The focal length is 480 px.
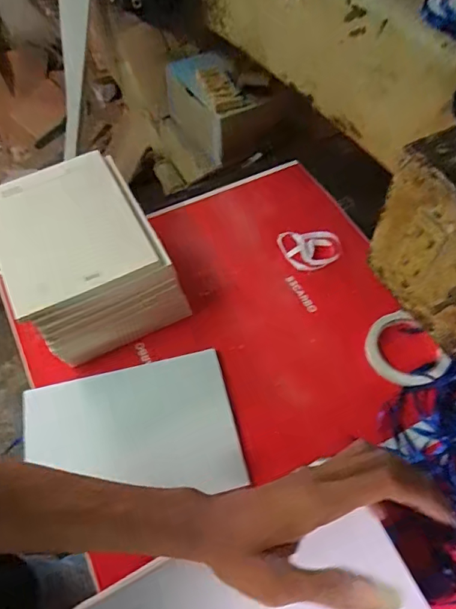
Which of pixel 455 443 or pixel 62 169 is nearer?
pixel 455 443

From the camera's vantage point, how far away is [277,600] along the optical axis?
26.6 centimetres

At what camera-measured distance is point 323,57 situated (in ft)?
1.792

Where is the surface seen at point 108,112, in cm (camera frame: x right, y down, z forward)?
(-46.5, -74.5, 190.4)

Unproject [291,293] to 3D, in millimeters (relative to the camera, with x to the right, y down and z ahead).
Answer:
(87, -15, 659)

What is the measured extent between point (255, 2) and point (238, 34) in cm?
6.7

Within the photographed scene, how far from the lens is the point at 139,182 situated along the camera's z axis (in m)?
1.434

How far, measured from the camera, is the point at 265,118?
982 mm

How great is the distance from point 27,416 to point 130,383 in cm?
12.5

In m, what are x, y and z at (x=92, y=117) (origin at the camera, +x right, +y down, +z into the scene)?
(-0.531, -0.733, 1.922)

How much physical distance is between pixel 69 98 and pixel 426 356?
157.2cm

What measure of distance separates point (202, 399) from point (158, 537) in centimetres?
29.6

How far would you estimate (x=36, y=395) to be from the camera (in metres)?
0.570

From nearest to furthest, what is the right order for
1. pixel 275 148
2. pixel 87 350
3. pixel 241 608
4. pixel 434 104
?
pixel 241 608, pixel 434 104, pixel 87 350, pixel 275 148

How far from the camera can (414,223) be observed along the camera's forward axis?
36.6cm

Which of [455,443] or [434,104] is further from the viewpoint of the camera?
[455,443]

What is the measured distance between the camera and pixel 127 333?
598 mm

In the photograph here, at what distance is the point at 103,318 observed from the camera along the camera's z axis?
55.5 cm

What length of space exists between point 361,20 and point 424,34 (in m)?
0.069

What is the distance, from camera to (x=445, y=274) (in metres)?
0.357

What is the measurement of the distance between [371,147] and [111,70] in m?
1.324

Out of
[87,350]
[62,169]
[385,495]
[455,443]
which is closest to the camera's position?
[385,495]

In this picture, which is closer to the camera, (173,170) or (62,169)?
(62,169)
